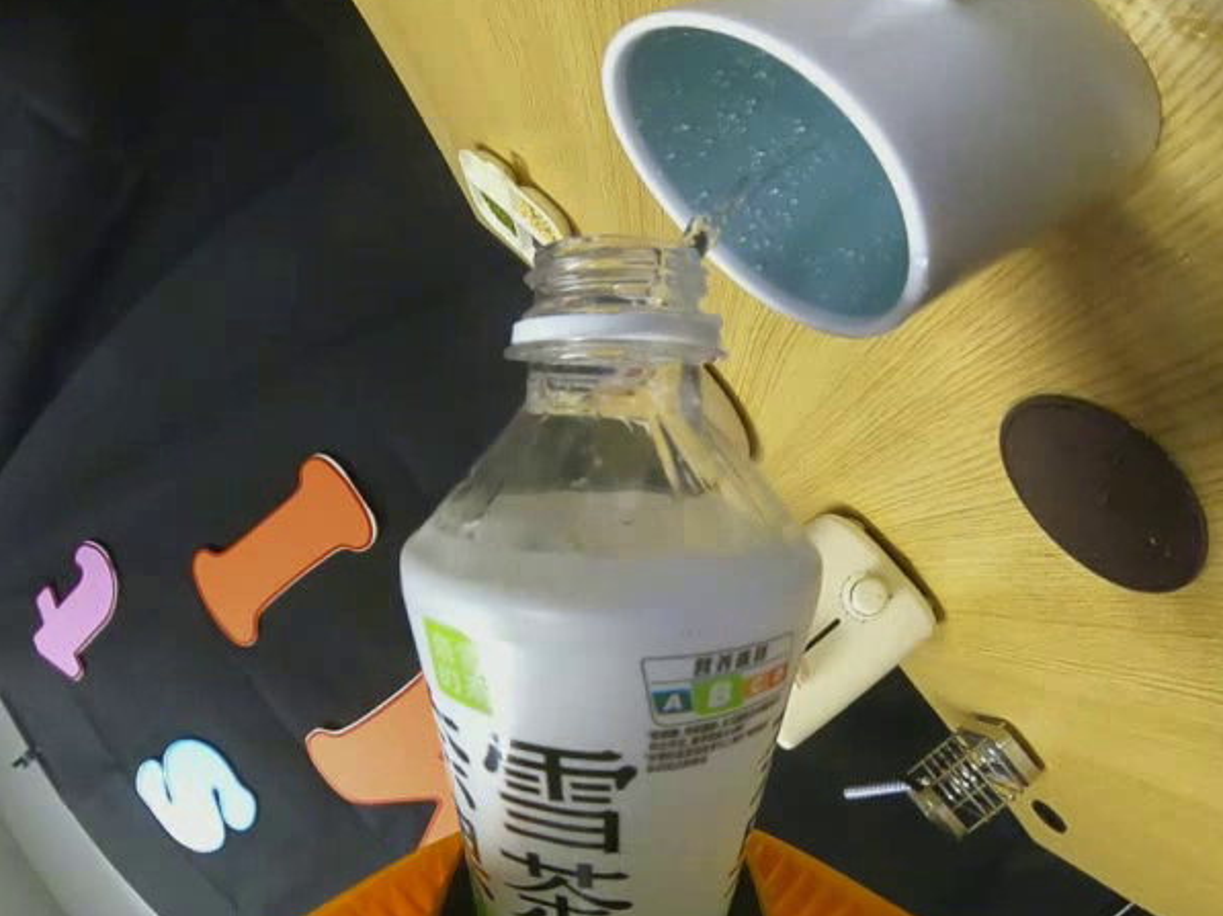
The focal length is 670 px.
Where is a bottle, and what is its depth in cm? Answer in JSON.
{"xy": [609, 564], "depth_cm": 7.6}
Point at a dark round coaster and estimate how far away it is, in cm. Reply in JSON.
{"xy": [1101, 482], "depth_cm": 19.6}
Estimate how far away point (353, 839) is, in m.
0.829
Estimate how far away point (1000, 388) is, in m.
0.217
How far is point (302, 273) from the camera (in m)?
0.882
